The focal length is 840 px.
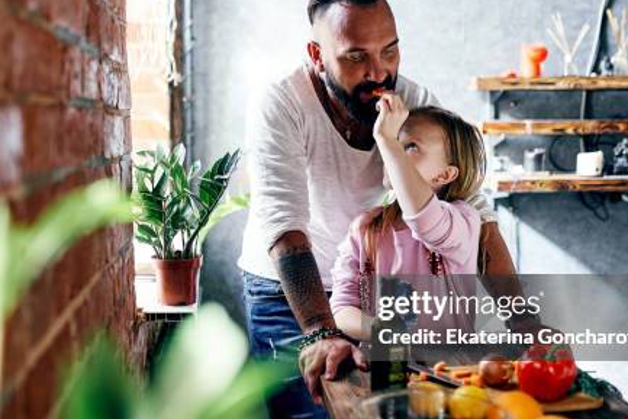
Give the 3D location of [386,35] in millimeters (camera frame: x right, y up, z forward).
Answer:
(176, 423, 2054)

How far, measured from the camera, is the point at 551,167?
12.4ft

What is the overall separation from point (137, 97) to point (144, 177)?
69 centimetres

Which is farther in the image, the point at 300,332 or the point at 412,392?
the point at 300,332

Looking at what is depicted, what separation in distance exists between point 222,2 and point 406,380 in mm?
2491

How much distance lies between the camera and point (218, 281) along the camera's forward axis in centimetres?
363

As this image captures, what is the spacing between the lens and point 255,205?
208 centimetres

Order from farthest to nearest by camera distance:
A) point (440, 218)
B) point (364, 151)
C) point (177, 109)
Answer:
point (177, 109)
point (364, 151)
point (440, 218)

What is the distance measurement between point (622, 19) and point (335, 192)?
7.01ft

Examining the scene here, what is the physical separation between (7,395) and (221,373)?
0.29 m

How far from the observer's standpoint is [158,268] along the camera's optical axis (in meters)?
2.28

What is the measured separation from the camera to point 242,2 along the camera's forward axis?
11.7 ft

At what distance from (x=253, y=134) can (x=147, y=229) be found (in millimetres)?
425

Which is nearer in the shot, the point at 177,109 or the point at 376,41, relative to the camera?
the point at 376,41

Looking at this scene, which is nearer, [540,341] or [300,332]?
[540,341]

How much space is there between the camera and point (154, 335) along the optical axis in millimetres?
2264

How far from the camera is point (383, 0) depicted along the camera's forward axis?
2.08 m

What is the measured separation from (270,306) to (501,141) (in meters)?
1.75

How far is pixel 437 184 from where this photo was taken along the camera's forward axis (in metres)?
2.04

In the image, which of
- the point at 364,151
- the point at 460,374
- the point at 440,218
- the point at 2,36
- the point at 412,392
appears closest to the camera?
the point at 2,36

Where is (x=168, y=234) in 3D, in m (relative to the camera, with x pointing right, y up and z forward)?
(-0.41, -0.07, 2.36)

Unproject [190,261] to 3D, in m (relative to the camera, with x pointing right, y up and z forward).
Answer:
(-0.34, -0.14, 2.31)

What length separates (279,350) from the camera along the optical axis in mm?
2320
